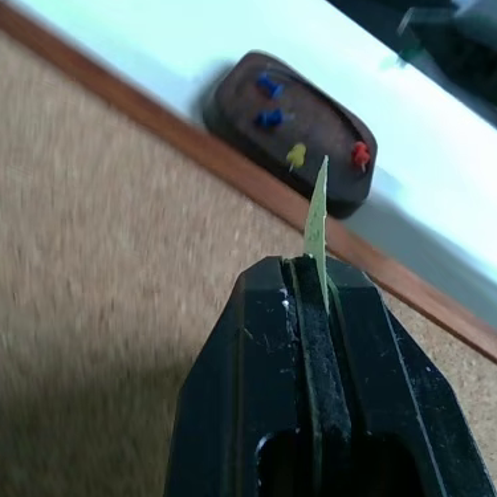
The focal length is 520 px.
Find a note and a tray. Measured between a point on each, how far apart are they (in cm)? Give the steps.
Note: pixel (318, 210), depth ≈ 11.3 cm
Tray: pixel (324, 113), depth ≈ 29.5 cm
Gap across the image ≈ 6.8 cm
Depth gap = 29.5 - 11.3 = 18.2 cm
Straight-line distance = sqrt(gap across the image^2 + depth gap^2) = sqrt(6.8^2 + 18.2^2) = 19.4 cm
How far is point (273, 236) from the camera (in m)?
0.204
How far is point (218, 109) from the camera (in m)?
0.238
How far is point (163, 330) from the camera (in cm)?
14.9
